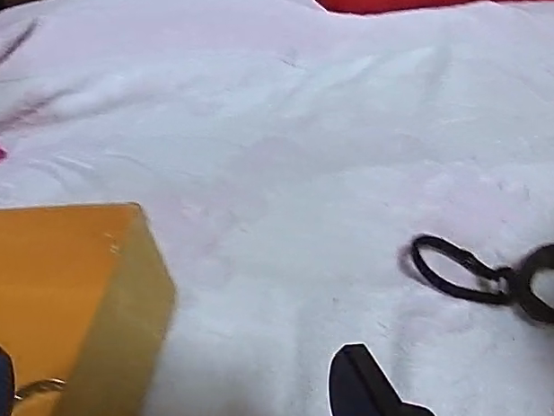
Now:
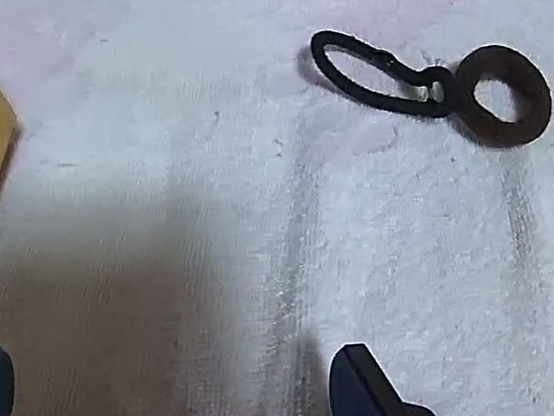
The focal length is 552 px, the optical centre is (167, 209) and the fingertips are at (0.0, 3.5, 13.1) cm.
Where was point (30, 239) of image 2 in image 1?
[189, 387]
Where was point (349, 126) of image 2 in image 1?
[436, 312]
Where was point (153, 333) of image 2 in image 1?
out of view
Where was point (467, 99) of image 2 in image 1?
[525, 291]
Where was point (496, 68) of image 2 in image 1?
[553, 263]
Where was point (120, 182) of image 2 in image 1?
[260, 349]
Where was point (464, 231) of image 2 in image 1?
[517, 392]
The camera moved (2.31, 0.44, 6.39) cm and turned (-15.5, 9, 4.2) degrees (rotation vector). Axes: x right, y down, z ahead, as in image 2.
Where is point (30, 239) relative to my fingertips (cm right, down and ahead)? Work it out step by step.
Same point in image 1: (189, 387)
Lens distortion: small
With the camera's turn undone = (189, 387) rotated by (15.5, -9, -4.2) degrees = (110, 233)
Shift in x = 110 - 30 = 80 px
Pixels from centre = 110 - 167 = -57 px
Depth = (focal length × move right - pixels from centre × move ahead) / shift = (552 × 2.31 - (-57) × 6.39) / 80 = (1275.12 - (-364.23)) / 80 = 1639.35 / 80 = 20.5 cm
Right of the camera = (x - centre x) × depth / focal length = (30 - 167) × 20.5 / 552 = -5.1 cm
Down from the camera = (y - centre y) × depth / focal length = (239 - 209) × 20.5 / 552 = 1.1 cm
From the fingertips = (right, down, depth) - fingertips = (-5.1, 1.1, 20.5) - (0.0, 3.5, 13.1) = (-5.1, -2.4, 7.4) cm
Between the fingers? no
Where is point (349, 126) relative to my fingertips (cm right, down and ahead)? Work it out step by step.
Same point in image 1: (436, 312)
Lens distortion: too large to triangulate
Depth ≈ 19.5 cm
Right of the camera ≈ 6.7 cm
Down from the camera ≈ -3.1 cm
From the fingertips = (right, down, depth) - fingertips = (6.7, -3.1, 19.5) - (0.0, 3.5, 13.1) = (6.7, -6.6, 6.4) cm
Between the fingers? no
